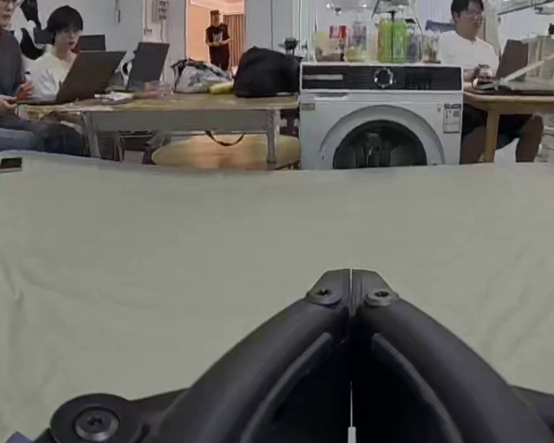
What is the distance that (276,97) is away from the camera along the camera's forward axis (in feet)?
3.88

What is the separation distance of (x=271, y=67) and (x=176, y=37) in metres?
5.64

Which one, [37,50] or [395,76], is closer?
[395,76]

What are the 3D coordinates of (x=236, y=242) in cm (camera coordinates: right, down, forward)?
(-6.8, 3.6, 62.0)

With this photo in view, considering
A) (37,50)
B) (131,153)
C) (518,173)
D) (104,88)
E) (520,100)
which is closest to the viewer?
(518,173)

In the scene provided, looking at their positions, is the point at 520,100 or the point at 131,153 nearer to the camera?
the point at 520,100

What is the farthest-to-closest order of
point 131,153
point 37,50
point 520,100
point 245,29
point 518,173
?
1. point 245,29
2. point 37,50
3. point 131,153
4. point 520,100
5. point 518,173

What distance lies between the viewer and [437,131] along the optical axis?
118.6 centimetres

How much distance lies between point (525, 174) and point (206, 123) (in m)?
1.03

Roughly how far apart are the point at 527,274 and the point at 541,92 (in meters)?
1.01

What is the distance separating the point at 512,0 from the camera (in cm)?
580.2

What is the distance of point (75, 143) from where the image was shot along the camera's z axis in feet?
4.71

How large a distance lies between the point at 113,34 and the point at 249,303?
6.32m

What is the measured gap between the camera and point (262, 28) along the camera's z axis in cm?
559.7

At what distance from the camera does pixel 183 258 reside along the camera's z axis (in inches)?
22.51

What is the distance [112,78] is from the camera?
1.41m

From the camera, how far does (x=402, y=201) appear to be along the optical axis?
75.1 centimetres

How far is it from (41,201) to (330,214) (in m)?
0.65

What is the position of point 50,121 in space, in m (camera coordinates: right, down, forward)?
(-0.974, -0.343, 1.369)

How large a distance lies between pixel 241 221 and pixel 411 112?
0.80m

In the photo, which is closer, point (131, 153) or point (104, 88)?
point (104, 88)

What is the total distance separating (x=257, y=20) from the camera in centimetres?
554.6

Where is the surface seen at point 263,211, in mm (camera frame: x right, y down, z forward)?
(-27, -19, 748)
